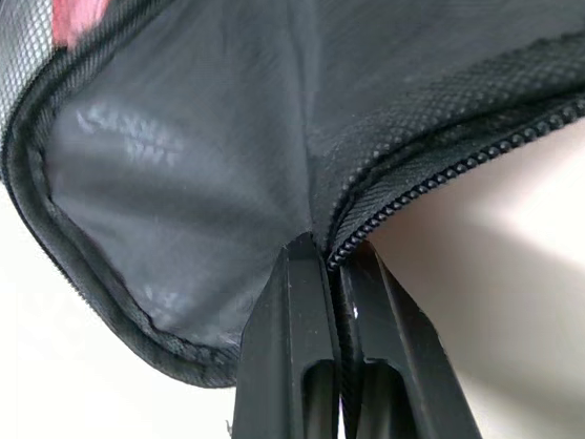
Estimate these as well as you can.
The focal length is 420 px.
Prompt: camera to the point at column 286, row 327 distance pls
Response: I'd estimate 6.6 centimeters.

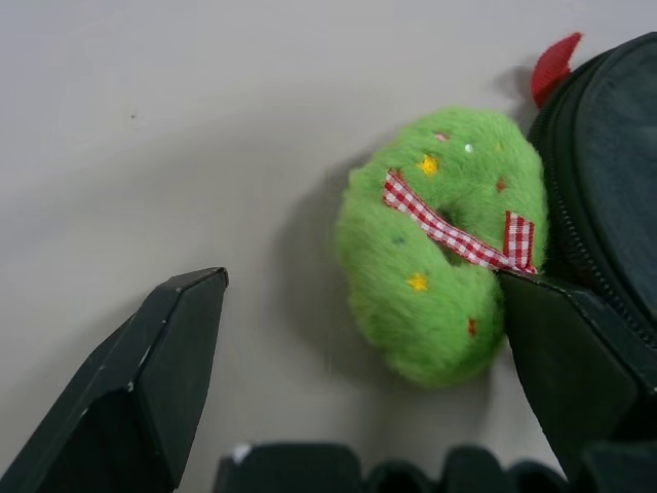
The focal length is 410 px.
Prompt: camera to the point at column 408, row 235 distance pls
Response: I'd estimate 9.2 centimeters.

